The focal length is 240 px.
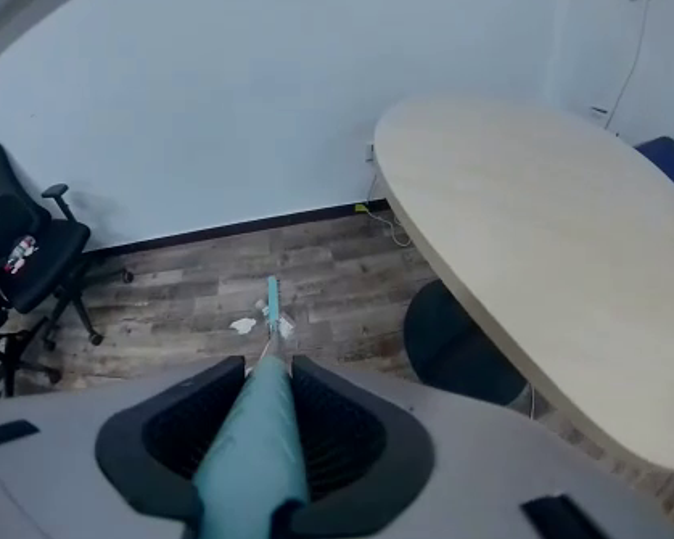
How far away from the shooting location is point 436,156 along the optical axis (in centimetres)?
37.6

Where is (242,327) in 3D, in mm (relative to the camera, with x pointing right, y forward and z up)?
(-398, 980, -259)

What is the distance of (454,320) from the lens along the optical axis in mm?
1029

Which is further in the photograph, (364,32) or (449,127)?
(364,32)

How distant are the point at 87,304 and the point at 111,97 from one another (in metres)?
1.170

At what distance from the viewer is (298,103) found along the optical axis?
826 mm

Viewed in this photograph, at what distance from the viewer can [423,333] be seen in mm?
993

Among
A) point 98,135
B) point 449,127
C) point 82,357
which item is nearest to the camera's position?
point 449,127

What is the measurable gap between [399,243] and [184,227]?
1194 millimetres

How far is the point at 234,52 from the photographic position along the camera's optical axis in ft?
1.958

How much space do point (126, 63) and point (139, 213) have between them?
2.548 ft

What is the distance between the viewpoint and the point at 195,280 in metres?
1.100

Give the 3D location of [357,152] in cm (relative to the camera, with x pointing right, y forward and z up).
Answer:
(11.7, 108.4, 55.1)

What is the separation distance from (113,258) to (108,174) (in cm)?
65.9

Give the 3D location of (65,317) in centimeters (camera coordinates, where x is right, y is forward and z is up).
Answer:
(-155.8, 86.4, -35.9)

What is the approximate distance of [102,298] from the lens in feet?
3.206

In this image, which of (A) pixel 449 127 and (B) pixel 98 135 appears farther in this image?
(B) pixel 98 135

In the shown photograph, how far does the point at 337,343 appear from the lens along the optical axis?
970 mm

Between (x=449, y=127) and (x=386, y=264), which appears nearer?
(x=449, y=127)

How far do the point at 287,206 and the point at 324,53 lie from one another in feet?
2.468

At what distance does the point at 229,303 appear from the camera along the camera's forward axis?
104.3cm

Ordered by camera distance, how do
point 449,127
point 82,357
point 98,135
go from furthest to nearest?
point 82,357 → point 98,135 → point 449,127

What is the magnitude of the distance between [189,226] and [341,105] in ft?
3.333
